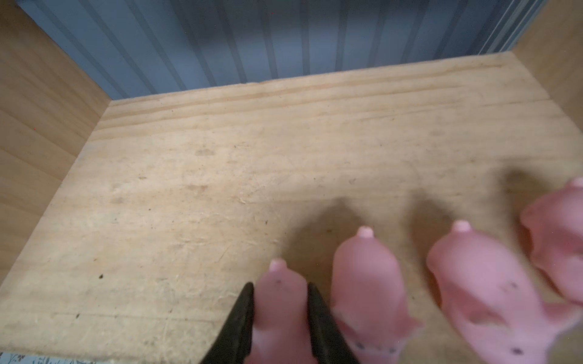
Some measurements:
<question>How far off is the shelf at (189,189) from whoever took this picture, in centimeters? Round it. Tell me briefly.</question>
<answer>Along the camera's viewing axis, the shelf at (189,189) is 15cm out.</answer>
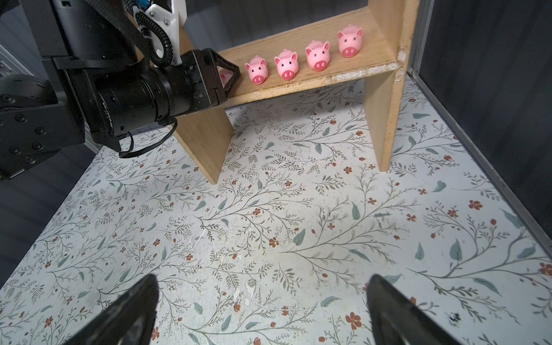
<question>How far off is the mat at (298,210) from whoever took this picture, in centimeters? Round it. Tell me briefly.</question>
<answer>Along the camera's viewing axis, the mat at (298,210) is 43cm out.</answer>
